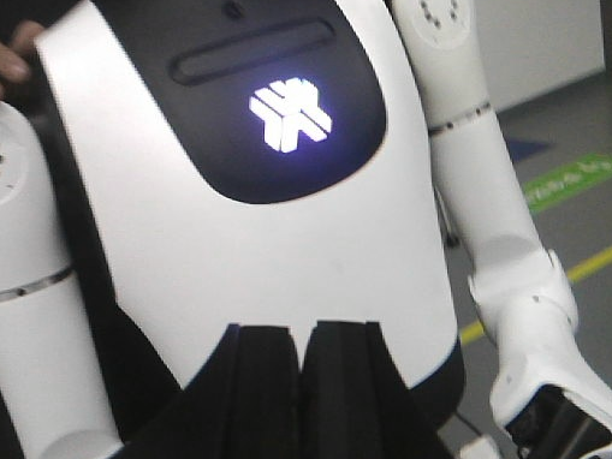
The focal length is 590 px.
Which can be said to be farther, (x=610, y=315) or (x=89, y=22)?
(x=610, y=315)

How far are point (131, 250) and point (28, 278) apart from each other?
0.293 ft

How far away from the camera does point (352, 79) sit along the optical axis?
1.511ft

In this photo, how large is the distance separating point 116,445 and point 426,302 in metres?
0.294

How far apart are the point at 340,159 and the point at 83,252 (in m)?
0.230

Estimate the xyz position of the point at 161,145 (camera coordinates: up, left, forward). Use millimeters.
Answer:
(58, 101, 413)

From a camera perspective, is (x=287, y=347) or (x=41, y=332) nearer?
(x=287, y=347)

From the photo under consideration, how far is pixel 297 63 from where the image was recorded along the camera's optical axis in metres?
0.449

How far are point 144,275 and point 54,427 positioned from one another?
155 mm

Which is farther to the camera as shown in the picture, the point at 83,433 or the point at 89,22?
the point at 83,433

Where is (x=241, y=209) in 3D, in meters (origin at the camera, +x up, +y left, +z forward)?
(0.014, 0.047, 0.422)

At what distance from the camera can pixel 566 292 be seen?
592mm

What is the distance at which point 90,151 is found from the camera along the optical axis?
1.392ft

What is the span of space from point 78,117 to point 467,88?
0.359m

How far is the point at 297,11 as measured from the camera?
0.469 m

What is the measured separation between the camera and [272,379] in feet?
0.332

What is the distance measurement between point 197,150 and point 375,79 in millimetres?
156

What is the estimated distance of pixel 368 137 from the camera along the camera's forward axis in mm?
457

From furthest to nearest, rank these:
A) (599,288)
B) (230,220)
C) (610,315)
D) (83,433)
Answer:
1. (599,288)
2. (610,315)
3. (83,433)
4. (230,220)

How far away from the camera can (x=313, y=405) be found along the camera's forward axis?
0.095m

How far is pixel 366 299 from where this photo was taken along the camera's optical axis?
18.59 inches

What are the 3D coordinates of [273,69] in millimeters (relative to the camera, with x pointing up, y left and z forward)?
(120, 25, 441)

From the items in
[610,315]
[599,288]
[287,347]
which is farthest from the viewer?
[599,288]
